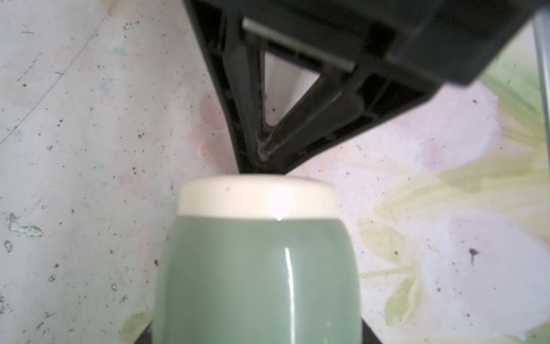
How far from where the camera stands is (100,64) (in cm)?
14.4

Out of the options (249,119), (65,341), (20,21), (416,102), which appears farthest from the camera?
(20,21)

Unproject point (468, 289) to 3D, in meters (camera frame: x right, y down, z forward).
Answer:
(0.099, 0.057, 0.138)

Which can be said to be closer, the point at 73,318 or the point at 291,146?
the point at 291,146

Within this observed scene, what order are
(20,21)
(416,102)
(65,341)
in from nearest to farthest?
(416,102), (65,341), (20,21)

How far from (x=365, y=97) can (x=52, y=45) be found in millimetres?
185

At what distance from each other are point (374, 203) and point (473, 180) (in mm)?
56

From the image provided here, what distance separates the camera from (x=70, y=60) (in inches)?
5.64

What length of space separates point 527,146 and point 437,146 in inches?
1.95

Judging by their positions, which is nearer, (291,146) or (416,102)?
(416,102)

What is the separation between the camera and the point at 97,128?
0.139 meters

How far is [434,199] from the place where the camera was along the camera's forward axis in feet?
0.472

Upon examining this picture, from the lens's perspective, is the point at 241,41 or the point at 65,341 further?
the point at 65,341

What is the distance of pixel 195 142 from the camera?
0.462 feet

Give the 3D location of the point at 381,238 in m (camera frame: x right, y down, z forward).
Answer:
(0.056, 0.033, 0.139)

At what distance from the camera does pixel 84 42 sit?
145 millimetres

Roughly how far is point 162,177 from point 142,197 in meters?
0.015

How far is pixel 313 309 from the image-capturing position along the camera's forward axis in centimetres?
5.2

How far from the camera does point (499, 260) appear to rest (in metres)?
0.141

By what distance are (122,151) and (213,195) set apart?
0.111m

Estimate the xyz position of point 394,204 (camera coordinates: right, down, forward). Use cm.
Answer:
(6.4, 1.7, 14.2)

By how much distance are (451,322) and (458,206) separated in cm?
5.6

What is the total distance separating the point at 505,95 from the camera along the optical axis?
15.4 cm
